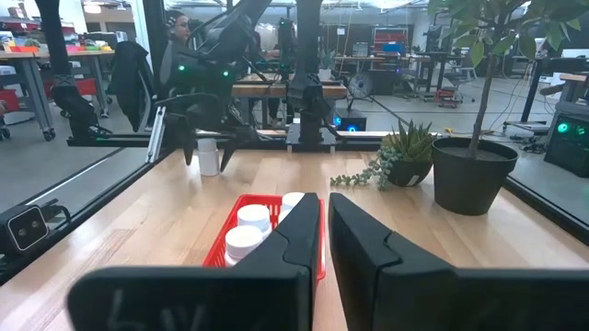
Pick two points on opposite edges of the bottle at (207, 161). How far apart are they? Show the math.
Real size ≈ 7.5 cm
Endpoints: (207, 139), (207, 176)
Size in the image = 176 − 139 = 37 px
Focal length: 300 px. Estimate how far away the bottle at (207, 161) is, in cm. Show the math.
Depth = focal length × real size ÷ size in the image = 300 × 7.5 ÷ 37 = 60.8 cm
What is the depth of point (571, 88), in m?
2.768
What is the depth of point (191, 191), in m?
0.538
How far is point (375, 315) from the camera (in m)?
0.062
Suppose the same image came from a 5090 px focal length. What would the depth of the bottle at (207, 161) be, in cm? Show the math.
Depth = focal length × real size ÷ size in the image = 5090 × 7.5 ÷ 37 = 1031.8 cm
